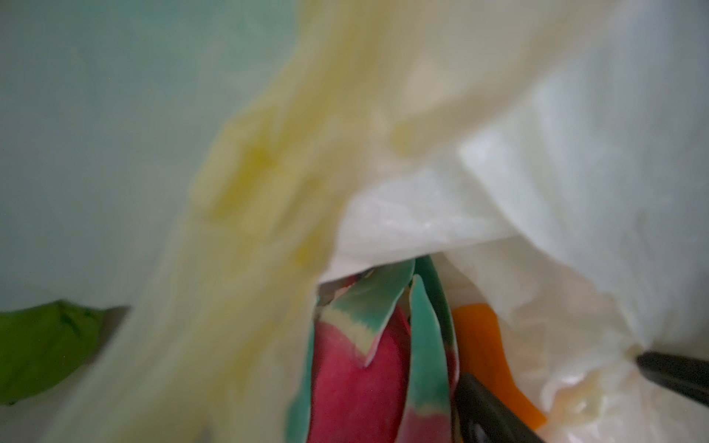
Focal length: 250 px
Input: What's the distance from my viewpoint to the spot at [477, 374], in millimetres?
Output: 98 millimetres
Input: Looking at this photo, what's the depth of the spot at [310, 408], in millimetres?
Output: 74 millimetres
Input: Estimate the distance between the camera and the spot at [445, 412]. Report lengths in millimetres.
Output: 82 millimetres
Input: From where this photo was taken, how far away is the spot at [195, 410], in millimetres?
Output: 94 millimetres
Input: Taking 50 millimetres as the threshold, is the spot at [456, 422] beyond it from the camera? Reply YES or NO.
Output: YES
